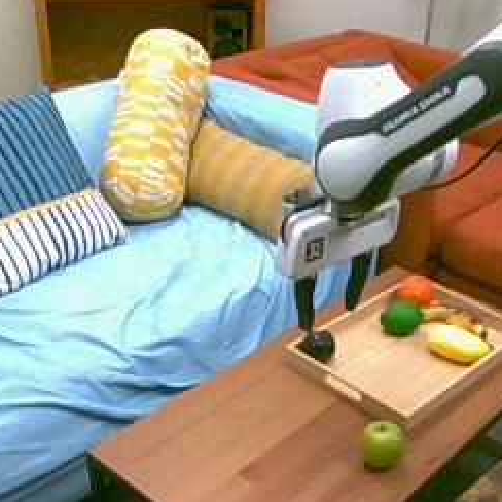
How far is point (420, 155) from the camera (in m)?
0.81
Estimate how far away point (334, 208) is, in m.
1.01
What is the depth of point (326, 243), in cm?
103.8
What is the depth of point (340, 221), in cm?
103.0
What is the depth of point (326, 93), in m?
0.95
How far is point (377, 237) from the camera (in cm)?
110.6
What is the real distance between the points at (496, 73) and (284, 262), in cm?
36.2
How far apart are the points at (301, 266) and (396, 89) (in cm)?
23.6
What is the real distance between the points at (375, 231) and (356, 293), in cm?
9.5
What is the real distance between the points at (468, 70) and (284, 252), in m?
0.33
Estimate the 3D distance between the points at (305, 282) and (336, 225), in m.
0.09
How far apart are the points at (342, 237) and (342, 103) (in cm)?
17.9
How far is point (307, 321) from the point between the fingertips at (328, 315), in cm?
4.9
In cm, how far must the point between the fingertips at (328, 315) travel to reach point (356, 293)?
5.2
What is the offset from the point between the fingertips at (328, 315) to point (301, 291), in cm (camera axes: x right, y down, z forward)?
-4.1, -2.9, -6.3
